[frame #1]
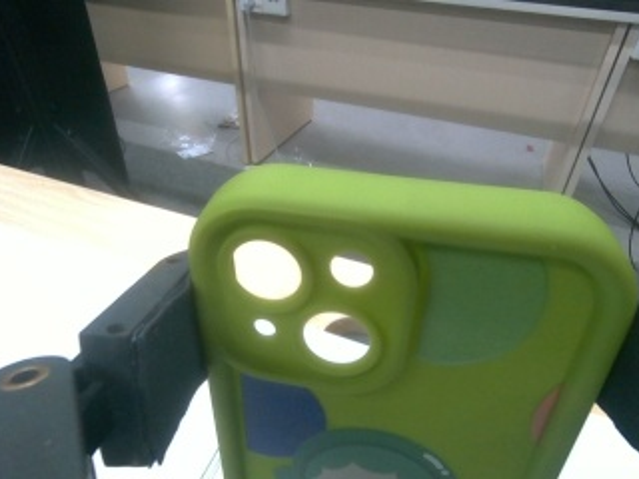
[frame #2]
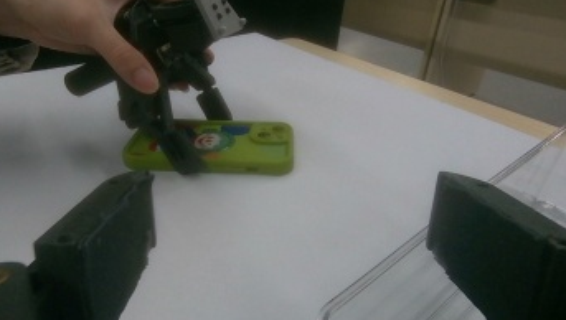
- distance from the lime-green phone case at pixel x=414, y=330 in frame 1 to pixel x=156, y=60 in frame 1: 1.94 m
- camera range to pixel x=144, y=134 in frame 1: 2.06 m
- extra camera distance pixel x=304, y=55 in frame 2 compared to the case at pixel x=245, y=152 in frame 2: 0.27 m
